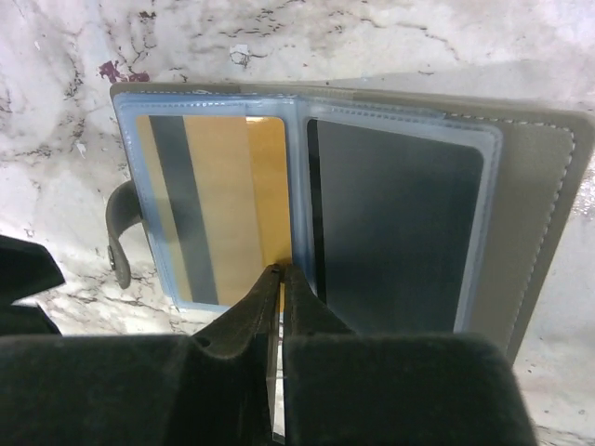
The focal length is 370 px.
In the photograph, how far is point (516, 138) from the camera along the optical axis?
0.093 meters

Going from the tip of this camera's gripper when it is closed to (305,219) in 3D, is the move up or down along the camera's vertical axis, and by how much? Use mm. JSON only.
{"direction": "up", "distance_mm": 22}

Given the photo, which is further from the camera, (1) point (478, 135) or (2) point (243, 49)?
(2) point (243, 49)

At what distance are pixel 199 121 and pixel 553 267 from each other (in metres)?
0.125

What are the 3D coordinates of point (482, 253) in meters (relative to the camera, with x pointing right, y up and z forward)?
(0.052, -0.008, 0.104)

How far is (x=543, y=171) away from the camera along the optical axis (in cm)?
9.3

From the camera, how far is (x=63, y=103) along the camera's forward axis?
0.538ft

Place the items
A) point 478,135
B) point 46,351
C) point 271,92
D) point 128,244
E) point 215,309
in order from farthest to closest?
point 128,244 > point 215,309 > point 271,92 > point 478,135 > point 46,351

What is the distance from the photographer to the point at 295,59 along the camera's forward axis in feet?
0.378

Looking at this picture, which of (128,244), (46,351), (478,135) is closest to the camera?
(46,351)

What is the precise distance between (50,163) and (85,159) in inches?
1.13

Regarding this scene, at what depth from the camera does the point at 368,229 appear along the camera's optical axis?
0.389ft

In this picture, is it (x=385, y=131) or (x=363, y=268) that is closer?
(x=385, y=131)

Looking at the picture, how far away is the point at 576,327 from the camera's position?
0.396 feet

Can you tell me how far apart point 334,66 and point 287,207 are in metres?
0.049

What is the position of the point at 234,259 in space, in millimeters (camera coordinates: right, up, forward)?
(-27, -14, 150)

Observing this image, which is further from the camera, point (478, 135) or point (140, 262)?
point (140, 262)

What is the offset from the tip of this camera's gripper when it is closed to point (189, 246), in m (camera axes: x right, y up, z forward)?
(-0.041, 0.011, 0.004)

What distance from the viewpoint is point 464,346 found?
3.3cm

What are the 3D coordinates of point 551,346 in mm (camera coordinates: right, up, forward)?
(89, -43, 127)

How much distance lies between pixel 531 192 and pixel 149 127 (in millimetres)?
123

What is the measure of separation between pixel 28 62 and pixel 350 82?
148 millimetres

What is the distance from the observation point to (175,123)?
126mm

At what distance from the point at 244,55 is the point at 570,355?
0.501 ft

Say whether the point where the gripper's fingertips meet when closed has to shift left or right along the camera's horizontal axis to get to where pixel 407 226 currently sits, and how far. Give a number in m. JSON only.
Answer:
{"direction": "right", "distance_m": 0.038}

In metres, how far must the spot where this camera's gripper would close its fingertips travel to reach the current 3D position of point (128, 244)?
0.097

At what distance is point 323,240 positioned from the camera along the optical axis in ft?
0.426
